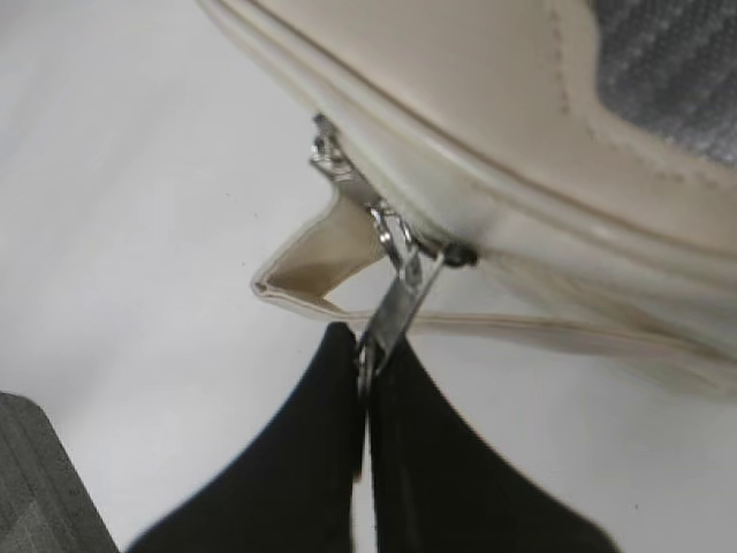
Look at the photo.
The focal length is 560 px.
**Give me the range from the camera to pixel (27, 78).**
36.7cm

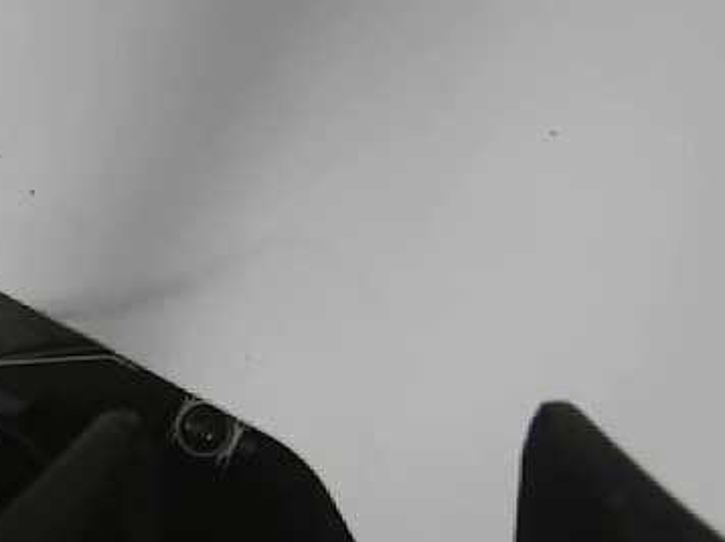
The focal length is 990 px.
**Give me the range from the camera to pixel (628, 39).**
32.3cm

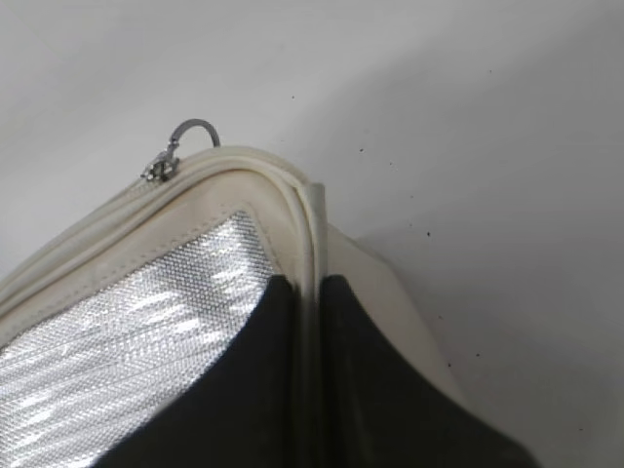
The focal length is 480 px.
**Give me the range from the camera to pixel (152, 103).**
35.3cm

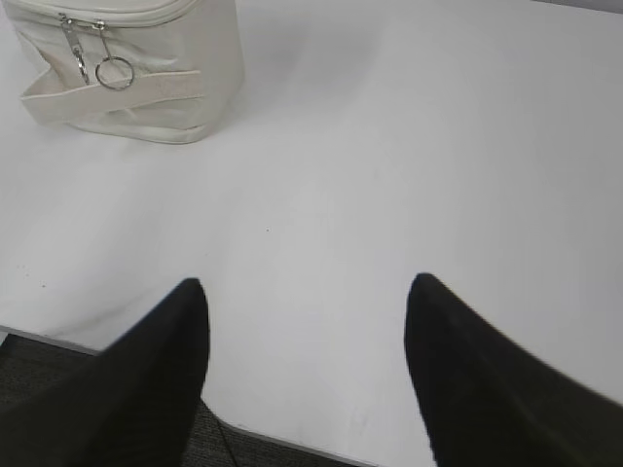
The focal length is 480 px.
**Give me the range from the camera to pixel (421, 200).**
45.8cm

